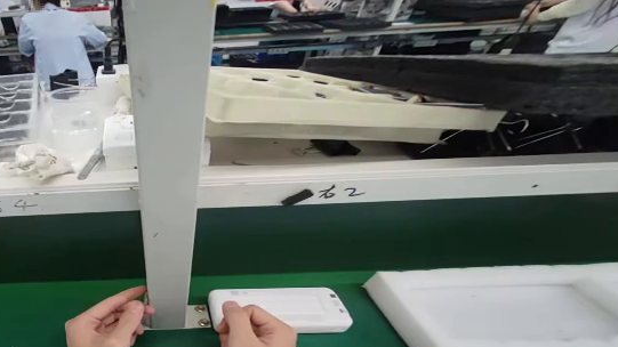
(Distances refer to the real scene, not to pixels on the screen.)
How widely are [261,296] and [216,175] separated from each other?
22.0 centimetres

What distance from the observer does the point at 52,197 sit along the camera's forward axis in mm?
241

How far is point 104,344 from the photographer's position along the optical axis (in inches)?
9.56

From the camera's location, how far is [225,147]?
388mm

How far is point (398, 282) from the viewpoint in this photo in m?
0.485

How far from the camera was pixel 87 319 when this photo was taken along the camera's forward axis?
10.39 inches

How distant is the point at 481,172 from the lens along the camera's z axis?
15.69 inches

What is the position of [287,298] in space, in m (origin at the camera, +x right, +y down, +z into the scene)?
(-0.013, 0.186, 0.420)

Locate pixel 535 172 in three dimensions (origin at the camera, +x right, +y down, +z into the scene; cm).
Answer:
(17.0, 0.8, 42.0)

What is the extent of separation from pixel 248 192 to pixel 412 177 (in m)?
0.138

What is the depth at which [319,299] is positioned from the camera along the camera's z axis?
434 millimetres

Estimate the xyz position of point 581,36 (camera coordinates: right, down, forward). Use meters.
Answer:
(1.427, -0.982, 3.383)

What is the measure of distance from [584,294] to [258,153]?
445 mm

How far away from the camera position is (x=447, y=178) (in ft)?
1.262

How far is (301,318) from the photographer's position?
1.298ft
